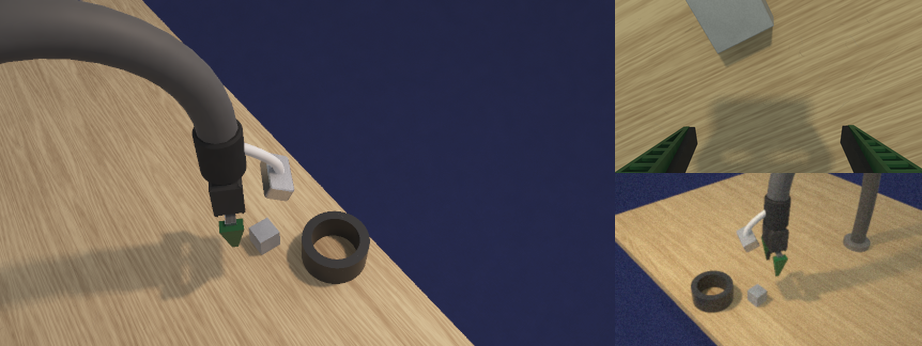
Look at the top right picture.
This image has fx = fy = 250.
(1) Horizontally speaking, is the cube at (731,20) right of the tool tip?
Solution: No.
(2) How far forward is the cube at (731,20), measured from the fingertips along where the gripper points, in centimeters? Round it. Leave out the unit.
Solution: 5
